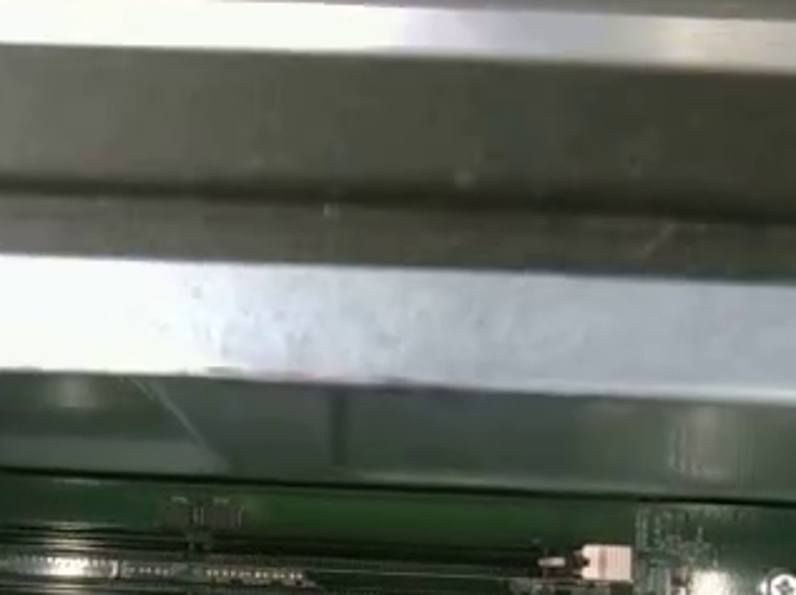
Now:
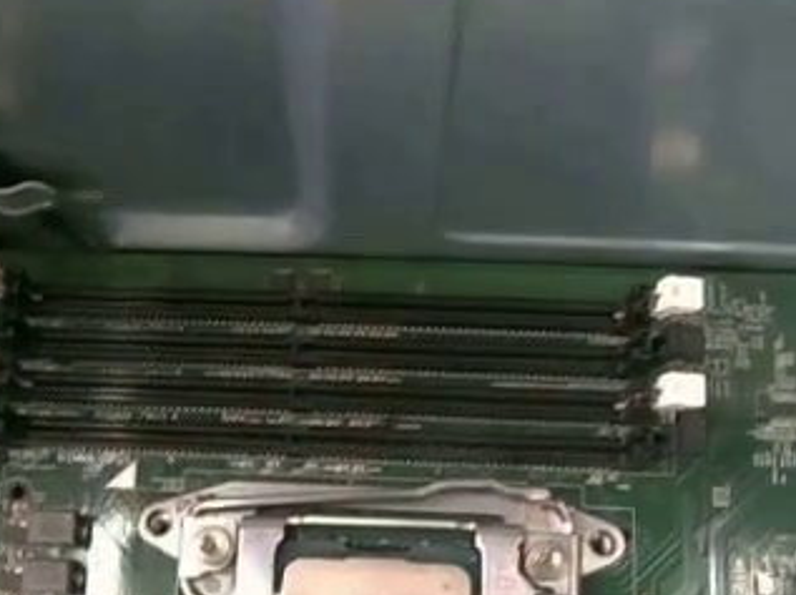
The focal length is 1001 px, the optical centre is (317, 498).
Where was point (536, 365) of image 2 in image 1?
out of view
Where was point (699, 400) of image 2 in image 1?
out of view
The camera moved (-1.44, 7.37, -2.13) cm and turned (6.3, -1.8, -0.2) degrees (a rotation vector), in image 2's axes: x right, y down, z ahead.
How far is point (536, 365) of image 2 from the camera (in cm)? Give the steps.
Match in image 1: out of view, so can't triangulate
Depth by eye ≈ 21.5 cm
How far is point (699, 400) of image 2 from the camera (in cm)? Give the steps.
Match in image 1: out of view, so can't triangulate
Depth by eye ≈ 19.7 cm
